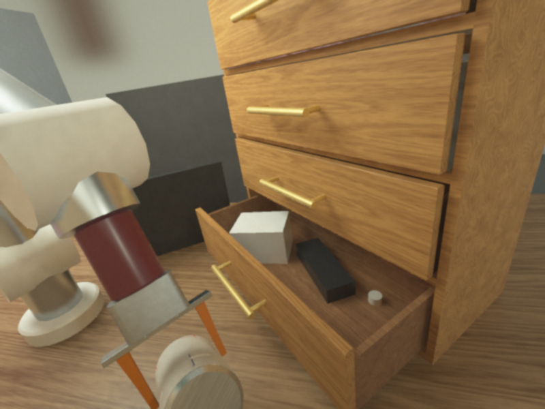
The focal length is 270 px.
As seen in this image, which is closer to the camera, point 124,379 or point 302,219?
point 124,379

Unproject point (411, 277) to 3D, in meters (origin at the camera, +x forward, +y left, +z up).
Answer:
(0.428, -0.216, -0.114)

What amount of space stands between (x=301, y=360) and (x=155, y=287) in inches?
8.83

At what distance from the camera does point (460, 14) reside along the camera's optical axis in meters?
0.213

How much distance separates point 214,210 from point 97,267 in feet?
1.436

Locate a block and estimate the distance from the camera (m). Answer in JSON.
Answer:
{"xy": [325, 270], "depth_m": 0.498}

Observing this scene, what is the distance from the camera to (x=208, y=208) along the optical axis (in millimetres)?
687

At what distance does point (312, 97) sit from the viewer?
0.366m

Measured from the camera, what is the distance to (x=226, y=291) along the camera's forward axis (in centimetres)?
55.1

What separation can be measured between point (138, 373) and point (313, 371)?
0.676 ft

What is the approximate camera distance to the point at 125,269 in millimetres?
261

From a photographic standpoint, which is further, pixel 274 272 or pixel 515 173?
pixel 274 272

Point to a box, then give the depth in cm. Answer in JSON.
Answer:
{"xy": [265, 235], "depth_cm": 55.7}

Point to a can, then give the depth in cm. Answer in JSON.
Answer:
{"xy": [196, 377], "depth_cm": 25.0}

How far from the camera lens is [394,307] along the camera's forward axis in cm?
44.2

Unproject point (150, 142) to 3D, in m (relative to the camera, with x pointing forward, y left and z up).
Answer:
(1.238, 0.548, 0.281)

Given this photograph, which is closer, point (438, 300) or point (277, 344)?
point (438, 300)

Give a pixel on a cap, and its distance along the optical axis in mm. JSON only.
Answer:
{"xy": [375, 298], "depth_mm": 448}

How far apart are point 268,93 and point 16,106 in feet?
1.034

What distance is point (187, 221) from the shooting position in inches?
26.85

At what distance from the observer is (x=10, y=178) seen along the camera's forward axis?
21.9cm
